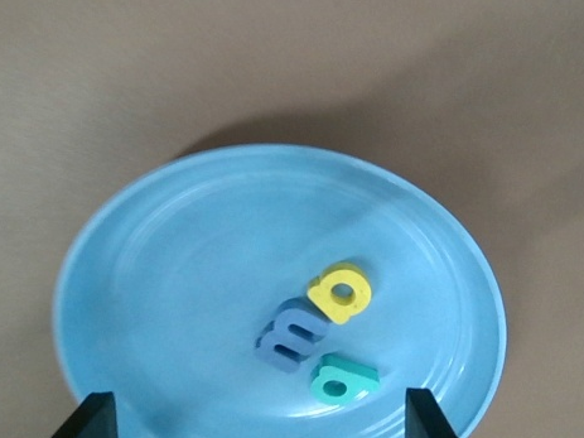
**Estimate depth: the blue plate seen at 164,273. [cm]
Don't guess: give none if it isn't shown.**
Around 22.3 cm

